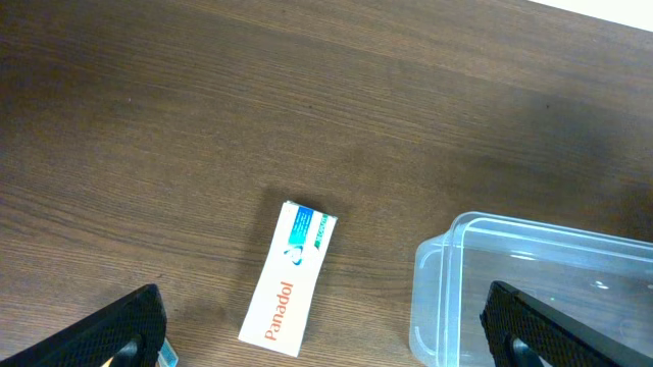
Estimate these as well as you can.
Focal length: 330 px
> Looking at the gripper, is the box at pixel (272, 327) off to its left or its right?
left
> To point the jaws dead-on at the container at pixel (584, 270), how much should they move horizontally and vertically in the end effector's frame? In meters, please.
right by 0.278 and down by 0.168
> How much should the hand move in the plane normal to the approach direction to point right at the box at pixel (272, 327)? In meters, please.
left by 0.045 and down by 0.154
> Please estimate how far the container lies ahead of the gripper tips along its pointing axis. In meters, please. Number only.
0.207
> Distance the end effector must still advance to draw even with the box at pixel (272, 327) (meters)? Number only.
0.121
